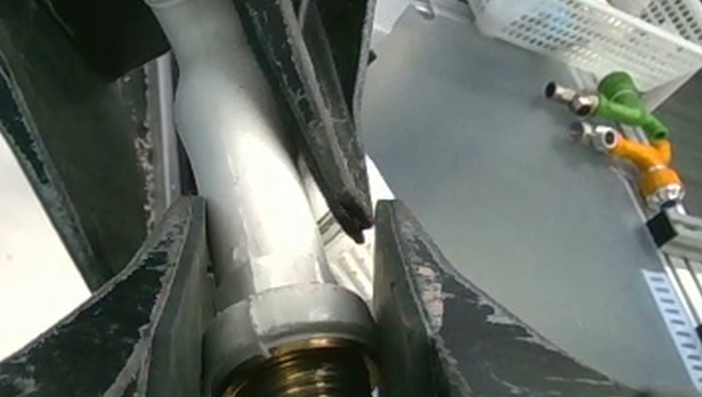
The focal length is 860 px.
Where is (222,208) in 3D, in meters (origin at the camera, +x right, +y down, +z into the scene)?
(-0.021, 0.001, 0.140)

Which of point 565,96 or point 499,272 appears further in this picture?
point 565,96

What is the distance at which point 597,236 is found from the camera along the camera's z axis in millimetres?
797

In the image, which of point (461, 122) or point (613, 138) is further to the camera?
point (613, 138)

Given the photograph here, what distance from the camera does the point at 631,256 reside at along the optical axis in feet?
2.65

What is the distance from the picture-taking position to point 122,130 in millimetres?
195

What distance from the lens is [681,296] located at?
0.81 m

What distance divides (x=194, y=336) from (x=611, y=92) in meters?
0.91

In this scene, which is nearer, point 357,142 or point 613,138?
point 357,142

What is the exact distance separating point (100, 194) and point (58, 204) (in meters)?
0.01

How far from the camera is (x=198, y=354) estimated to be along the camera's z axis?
9.3cm

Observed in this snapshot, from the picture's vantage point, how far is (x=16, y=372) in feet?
0.25

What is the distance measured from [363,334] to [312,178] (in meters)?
0.04

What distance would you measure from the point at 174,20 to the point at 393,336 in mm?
97

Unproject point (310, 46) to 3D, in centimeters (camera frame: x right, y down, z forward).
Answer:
(-0.8, -2.9, 16.1)

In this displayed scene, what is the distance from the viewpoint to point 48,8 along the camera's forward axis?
0.613 feet

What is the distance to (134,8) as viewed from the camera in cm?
19.5

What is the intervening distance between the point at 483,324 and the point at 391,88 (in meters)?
0.67

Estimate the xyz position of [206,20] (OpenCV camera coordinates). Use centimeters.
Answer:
(-2.8, -3.4, 16.2)

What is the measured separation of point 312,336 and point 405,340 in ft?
0.11

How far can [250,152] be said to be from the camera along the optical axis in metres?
0.14

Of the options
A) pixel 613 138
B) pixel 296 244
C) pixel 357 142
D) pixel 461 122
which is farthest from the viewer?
pixel 613 138

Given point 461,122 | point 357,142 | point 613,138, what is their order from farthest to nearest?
point 613,138 > point 461,122 > point 357,142
